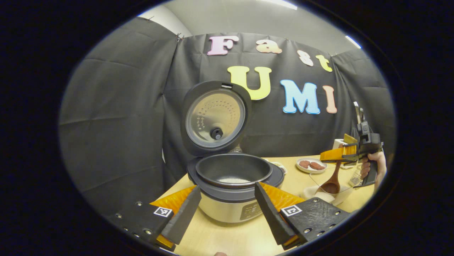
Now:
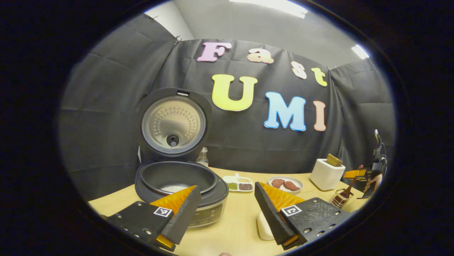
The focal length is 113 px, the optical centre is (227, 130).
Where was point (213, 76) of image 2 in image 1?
[228, 69]
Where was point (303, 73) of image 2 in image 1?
[309, 61]
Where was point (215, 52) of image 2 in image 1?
[224, 46]
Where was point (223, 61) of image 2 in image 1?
[234, 53]
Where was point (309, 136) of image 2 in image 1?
[323, 119]
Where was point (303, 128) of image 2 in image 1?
[318, 112]
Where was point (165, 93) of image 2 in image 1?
[207, 87]
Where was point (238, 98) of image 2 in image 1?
[257, 87]
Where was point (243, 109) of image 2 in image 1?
[263, 97]
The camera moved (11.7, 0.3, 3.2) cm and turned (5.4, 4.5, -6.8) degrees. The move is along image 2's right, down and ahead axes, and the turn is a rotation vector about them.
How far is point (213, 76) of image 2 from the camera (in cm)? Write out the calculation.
Match in image 1: (228, 69)
Lens distortion: too large to triangulate
Depth by eye ≈ 80.8 cm
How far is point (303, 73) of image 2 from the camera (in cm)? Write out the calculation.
Match in image 1: (309, 61)
Lens distortion: too large to triangulate
Depth by eye ≈ 79.2 cm
